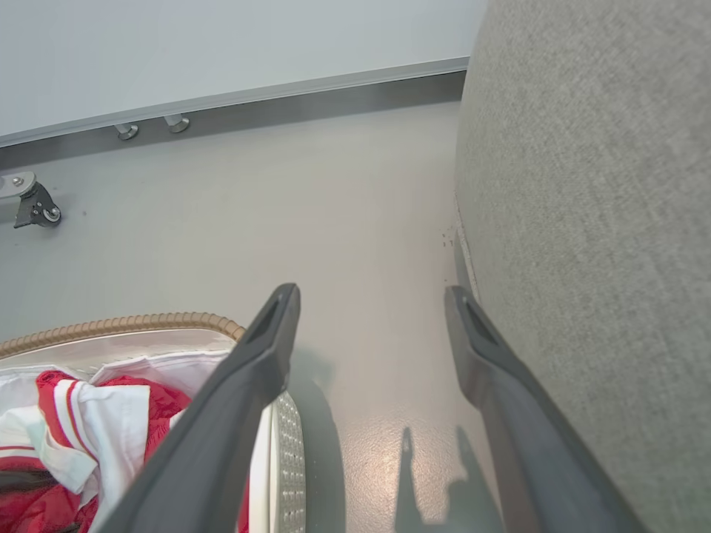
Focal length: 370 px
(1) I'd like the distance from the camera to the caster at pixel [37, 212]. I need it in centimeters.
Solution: 53.1 cm
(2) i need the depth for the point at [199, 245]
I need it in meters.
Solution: 0.502 m
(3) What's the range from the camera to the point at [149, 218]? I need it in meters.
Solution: 0.545 m
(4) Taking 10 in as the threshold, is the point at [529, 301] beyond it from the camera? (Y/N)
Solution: N
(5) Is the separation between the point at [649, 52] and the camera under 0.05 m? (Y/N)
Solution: N
